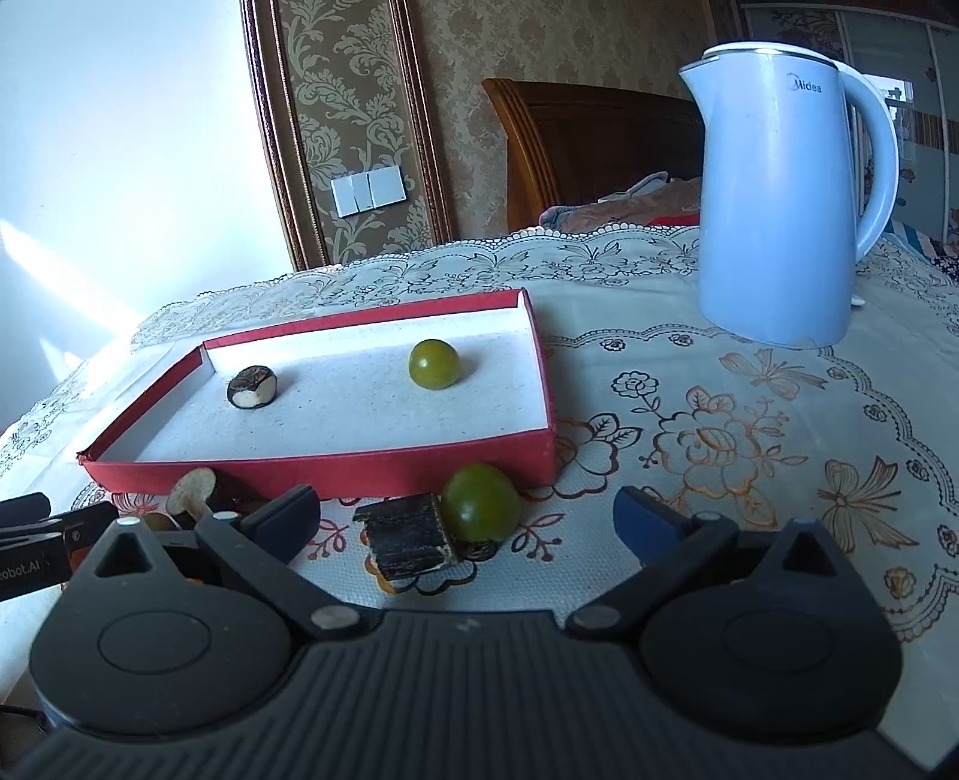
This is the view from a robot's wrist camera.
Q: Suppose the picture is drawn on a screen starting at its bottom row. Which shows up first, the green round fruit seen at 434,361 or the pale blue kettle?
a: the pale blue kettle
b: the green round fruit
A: b
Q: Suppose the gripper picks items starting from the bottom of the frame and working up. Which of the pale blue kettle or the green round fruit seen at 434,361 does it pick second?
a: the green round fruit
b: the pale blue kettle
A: b
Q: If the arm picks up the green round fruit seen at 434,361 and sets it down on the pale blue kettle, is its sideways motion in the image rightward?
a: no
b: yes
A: b
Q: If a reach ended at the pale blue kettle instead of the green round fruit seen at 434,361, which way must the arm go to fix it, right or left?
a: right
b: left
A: b
